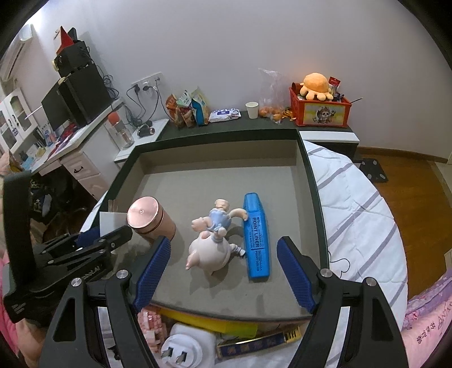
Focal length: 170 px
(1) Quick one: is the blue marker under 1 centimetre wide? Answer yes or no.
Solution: no
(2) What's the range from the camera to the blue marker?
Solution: 19 centimetres
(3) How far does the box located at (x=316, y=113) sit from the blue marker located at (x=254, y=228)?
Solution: 87 centimetres
